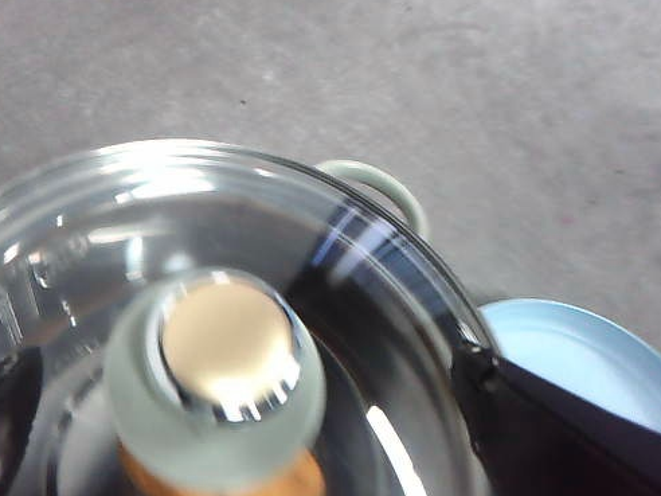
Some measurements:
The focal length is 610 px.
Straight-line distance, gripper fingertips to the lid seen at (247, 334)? 0.050 m
